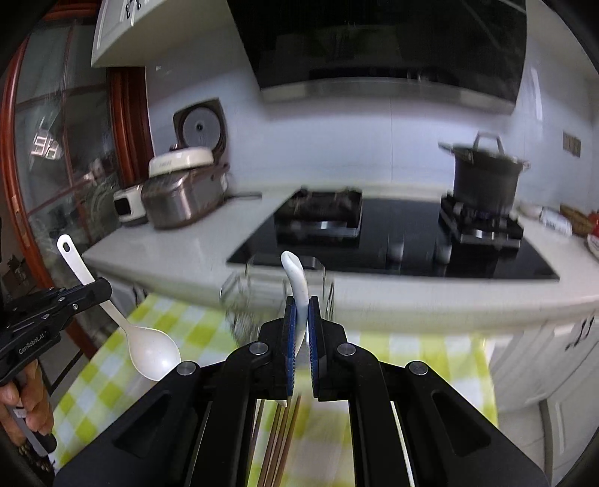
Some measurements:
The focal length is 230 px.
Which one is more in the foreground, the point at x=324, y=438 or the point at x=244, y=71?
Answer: The point at x=324, y=438.
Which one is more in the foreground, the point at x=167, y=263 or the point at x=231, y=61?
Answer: The point at x=167, y=263.
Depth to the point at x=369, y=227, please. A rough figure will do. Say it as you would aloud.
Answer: Fifty-six centimetres.
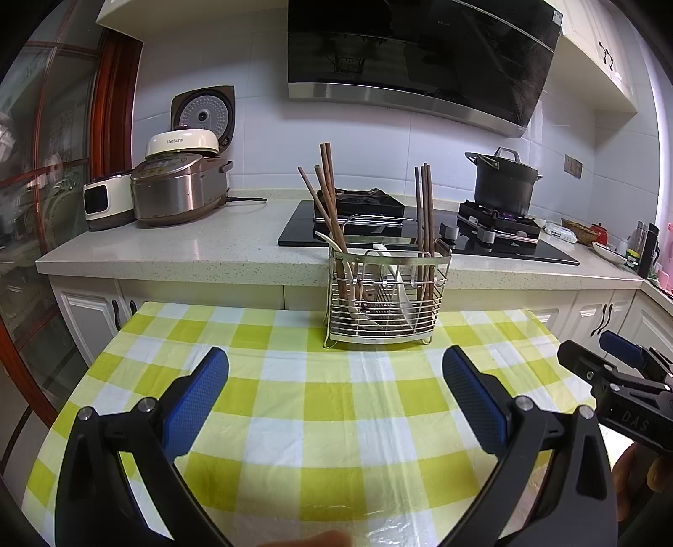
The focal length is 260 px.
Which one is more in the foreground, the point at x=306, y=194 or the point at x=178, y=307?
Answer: The point at x=178, y=307.
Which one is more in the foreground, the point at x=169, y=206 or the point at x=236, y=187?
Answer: The point at x=169, y=206.
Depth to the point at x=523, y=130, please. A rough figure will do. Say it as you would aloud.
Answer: Seventy centimetres.
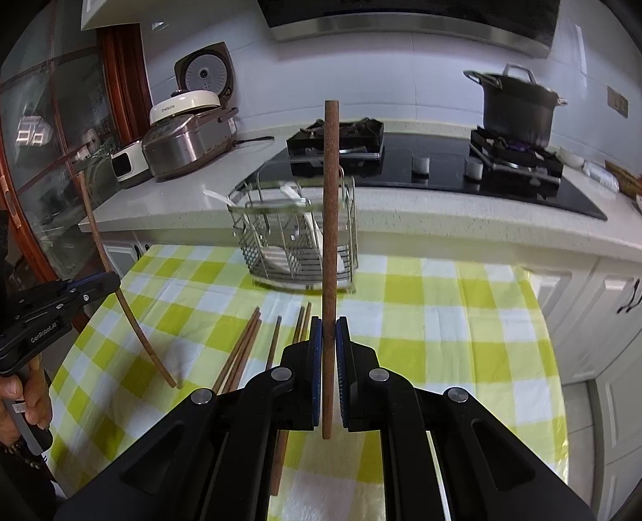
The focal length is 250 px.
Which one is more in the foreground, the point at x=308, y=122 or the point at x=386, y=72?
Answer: The point at x=386, y=72.
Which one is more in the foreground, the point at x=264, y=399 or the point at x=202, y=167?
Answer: The point at x=264, y=399.
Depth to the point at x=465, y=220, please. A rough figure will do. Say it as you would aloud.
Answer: Thirty-one centimetres.
